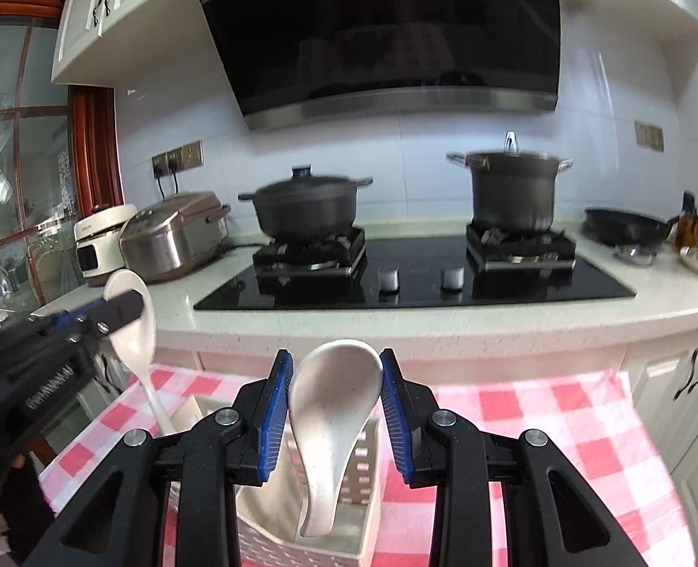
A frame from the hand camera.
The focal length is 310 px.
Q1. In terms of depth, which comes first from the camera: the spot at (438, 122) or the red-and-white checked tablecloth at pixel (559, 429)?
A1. the red-and-white checked tablecloth at pixel (559, 429)

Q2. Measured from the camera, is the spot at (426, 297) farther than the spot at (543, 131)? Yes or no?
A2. no

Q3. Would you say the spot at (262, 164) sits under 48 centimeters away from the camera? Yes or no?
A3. no

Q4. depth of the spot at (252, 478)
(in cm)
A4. 6.3 centimeters

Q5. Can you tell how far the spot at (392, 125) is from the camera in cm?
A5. 82.2 centimeters

